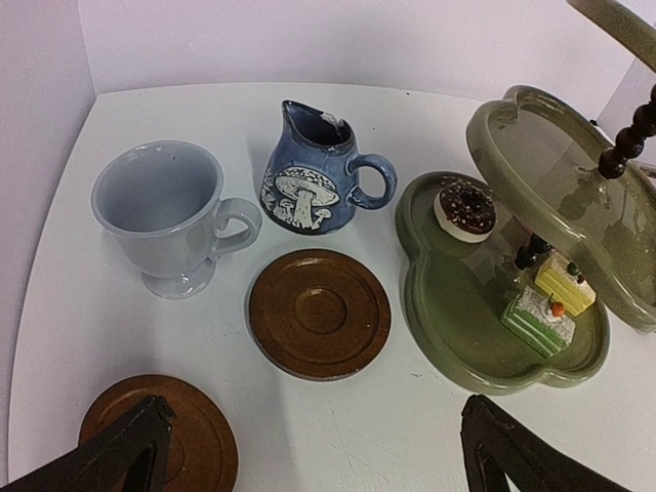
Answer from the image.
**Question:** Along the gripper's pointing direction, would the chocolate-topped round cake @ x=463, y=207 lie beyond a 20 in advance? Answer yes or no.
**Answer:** no

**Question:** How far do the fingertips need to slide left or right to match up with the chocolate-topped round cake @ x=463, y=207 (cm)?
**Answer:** right: 14.3 cm

